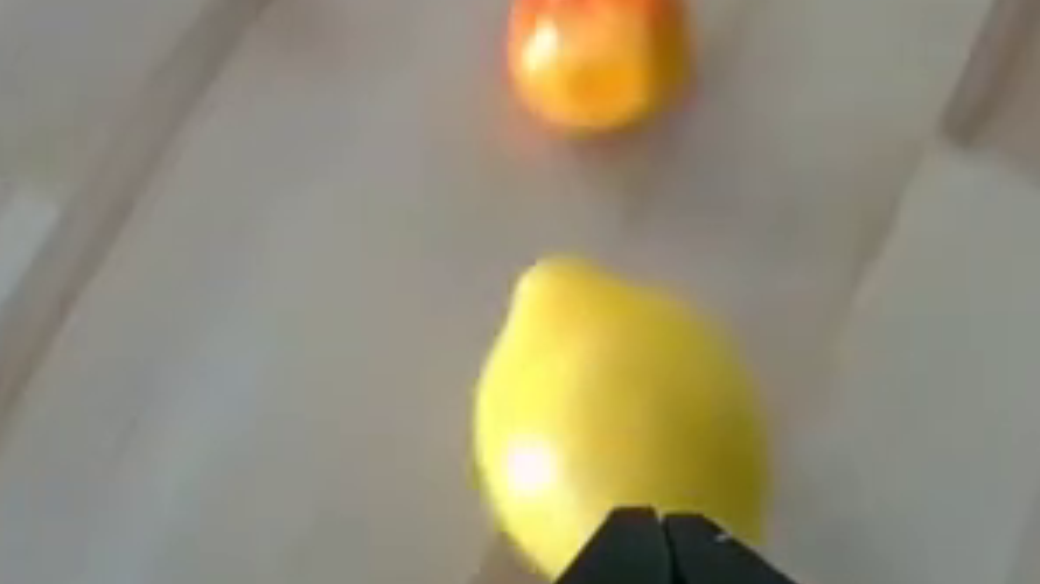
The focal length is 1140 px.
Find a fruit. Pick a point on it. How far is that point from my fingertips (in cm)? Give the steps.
Where the fingertips would meet: at (648, 572), depth ~ 11.0 cm
Fruit: at (618, 410), depth ~ 16.0 cm
Forward = object depth - fingertip depth = 16.0 - 11.0 = 5.0 cm
Right of the fingertips ~ 0.0 cm
Down from the fingertips ~ -1.4 cm
Straight-line distance = sqrt(forward**2 + right**2 + down**2) = sqrt(5.0**2 + 0.0**2 + (-1.4)**2) = 5.2 cm
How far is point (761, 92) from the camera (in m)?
0.22
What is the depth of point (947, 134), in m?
0.22
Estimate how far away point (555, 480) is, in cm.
16.3
